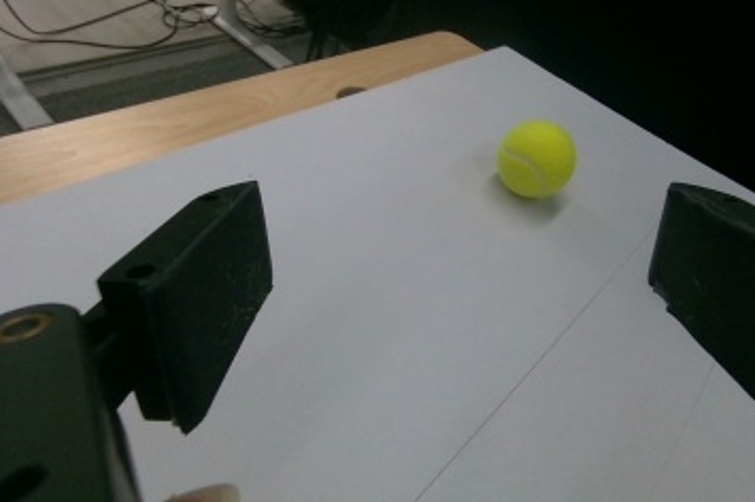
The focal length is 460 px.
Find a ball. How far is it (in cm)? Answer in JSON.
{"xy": [534, 158], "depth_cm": 37.2}
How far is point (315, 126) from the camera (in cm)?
41.7
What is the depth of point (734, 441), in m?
0.292
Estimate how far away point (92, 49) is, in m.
1.612
